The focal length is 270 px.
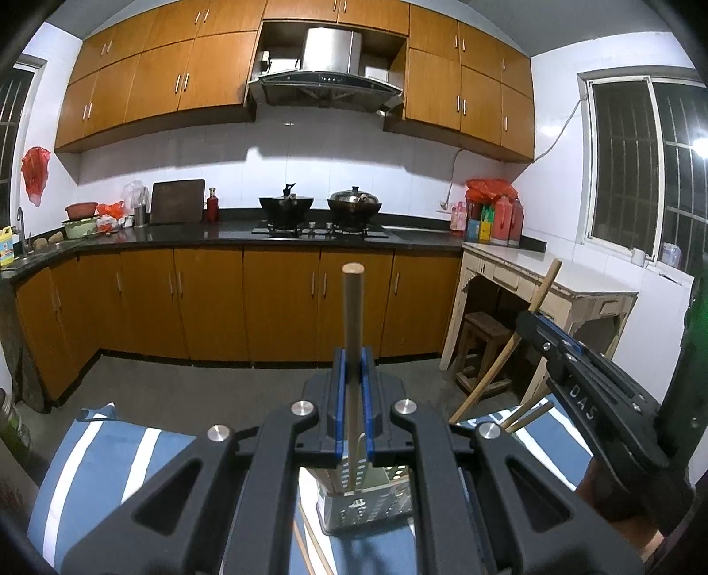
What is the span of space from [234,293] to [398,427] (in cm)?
133.9

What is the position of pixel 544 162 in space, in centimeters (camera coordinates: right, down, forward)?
(139.7, -91.9, 146.9)

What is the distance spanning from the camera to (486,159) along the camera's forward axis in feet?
6.087

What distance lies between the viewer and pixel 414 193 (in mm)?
1847

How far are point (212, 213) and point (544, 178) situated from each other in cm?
232.6

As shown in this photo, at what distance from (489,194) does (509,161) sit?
0.483 m

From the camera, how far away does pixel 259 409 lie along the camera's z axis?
1.162 meters

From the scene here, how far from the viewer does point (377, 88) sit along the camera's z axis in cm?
117.1

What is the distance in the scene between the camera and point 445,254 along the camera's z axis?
1424 mm

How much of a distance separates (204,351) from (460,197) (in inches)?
81.57

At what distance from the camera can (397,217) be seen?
6.126 ft

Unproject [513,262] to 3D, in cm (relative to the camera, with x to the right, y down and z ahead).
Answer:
(68.3, -11.1, 101.3)

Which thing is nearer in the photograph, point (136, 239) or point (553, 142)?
point (136, 239)

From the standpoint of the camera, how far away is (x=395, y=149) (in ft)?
5.622

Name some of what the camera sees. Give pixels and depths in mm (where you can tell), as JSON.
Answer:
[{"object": "thicker wooden handle", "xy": [352, 335], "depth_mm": 105}, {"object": "blue-and-white striped cloth", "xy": [102, 460]}]

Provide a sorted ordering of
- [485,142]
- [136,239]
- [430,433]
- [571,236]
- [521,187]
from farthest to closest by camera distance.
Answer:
[521,187] > [485,142] > [571,236] > [136,239] > [430,433]

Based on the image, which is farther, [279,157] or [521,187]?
[521,187]

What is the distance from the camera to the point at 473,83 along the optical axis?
128.3 cm
